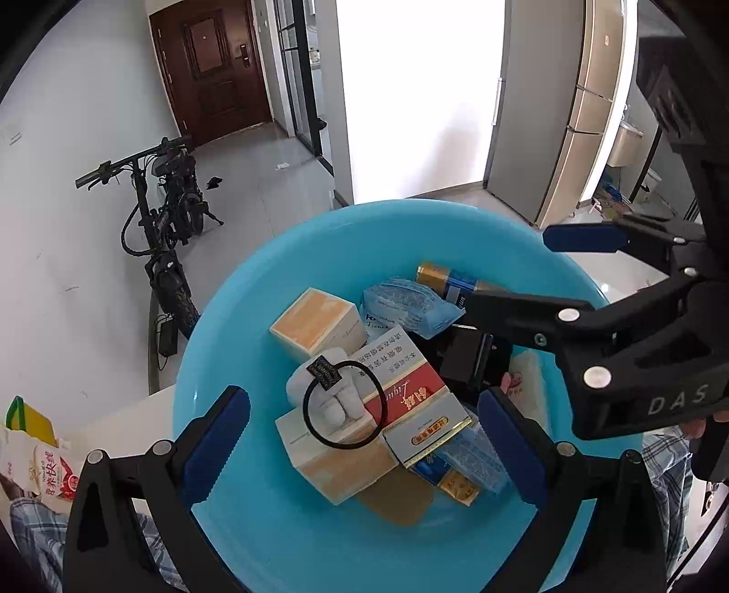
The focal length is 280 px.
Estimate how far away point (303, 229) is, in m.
0.214
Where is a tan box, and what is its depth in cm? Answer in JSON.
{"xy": [320, 319], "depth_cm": 20.1}
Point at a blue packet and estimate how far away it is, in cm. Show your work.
Location: (396, 301)
Edges: (405, 329), (420, 284)
Size in the image = √((420 − 405)² + (329 − 284)²) = 47 px
True size ≈ 3.7 cm
Distance = focal length × true size / size in the image = 280 × 3.7 / 47 = 22.0 cm
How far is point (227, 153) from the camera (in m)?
2.471
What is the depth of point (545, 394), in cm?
18.6
